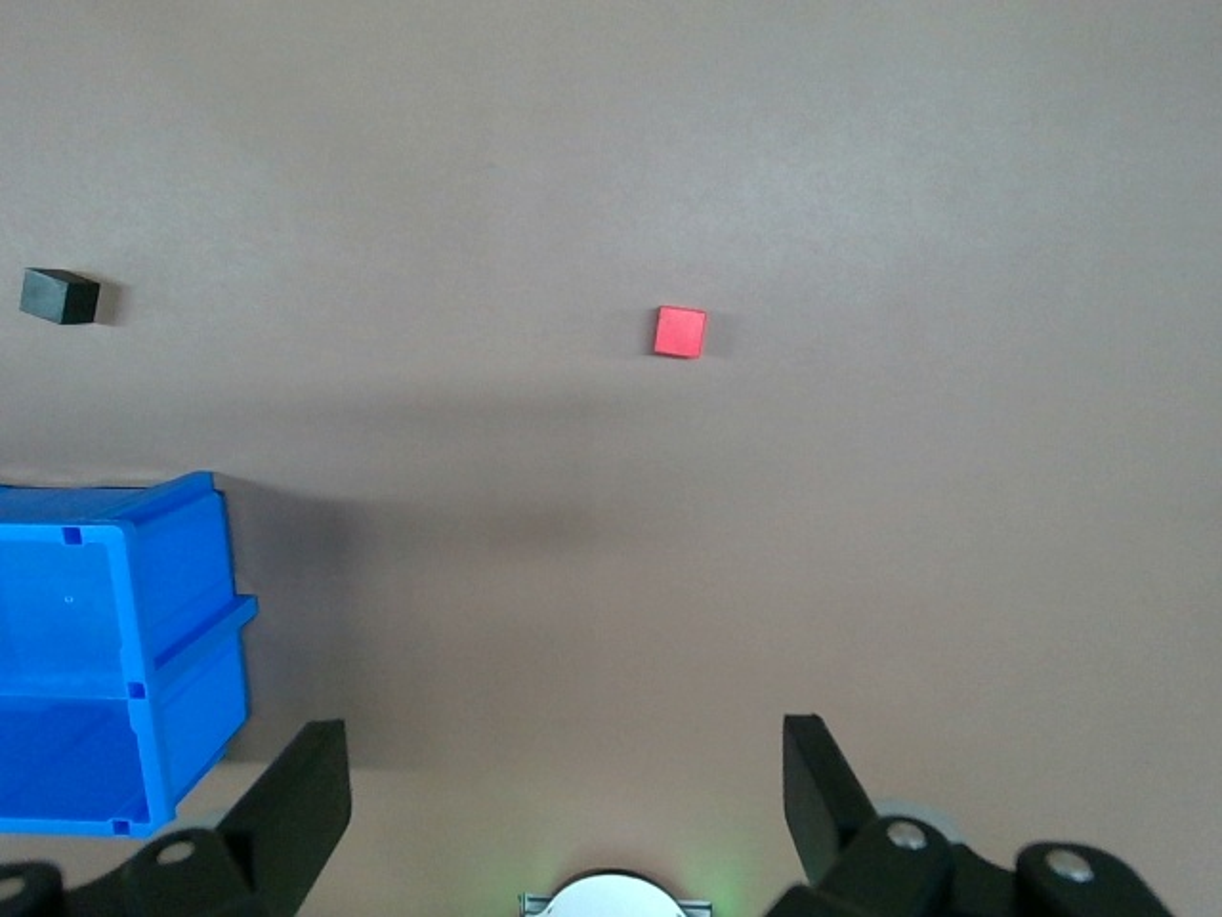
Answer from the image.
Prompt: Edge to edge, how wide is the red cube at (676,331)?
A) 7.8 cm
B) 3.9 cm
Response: B

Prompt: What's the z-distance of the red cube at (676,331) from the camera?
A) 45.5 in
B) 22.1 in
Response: B

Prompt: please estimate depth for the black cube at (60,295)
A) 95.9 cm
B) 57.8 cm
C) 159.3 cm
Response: B

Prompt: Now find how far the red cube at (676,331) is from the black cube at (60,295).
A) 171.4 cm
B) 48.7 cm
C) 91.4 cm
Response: B

